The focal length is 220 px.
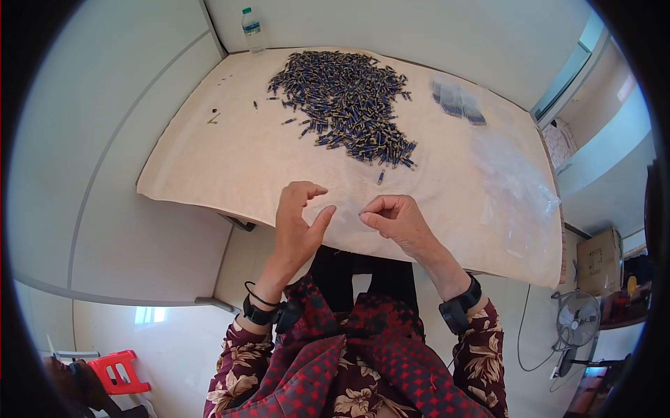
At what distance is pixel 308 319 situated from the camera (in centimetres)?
48.2

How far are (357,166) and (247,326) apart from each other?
0.380m

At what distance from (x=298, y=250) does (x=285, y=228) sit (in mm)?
35

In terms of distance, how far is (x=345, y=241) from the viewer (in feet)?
1.296

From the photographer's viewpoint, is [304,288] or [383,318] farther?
[304,288]

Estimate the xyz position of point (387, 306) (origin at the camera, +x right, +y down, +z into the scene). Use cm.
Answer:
(12.7, 23.0, 48.1)

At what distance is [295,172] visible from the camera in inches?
17.63

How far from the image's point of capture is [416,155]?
460mm

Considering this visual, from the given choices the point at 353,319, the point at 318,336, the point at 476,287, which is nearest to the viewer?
the point at 476,287

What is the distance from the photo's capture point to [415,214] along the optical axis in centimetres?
29.3

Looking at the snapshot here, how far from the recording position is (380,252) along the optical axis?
1.268 ft

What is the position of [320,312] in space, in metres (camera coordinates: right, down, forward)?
(-0.035, 0.246, 0.491)

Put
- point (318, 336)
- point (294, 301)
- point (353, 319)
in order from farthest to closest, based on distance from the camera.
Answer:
point (294, 301)
point (353, 319)
point (318, 336)

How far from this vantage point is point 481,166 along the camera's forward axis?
0.426m

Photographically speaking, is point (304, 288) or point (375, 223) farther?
point (304, 288)

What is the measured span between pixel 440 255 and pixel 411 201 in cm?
9.0

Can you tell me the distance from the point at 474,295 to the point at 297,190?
31.7 centimetres

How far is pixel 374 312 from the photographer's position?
1.517 ft

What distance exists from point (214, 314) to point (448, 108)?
56.14 inches

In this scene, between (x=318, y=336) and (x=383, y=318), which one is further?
(x=383, y=318)

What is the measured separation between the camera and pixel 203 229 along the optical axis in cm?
104.1

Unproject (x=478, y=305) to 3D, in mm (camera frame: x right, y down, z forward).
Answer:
(236, 152, 271)

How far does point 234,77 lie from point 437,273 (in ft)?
2.762
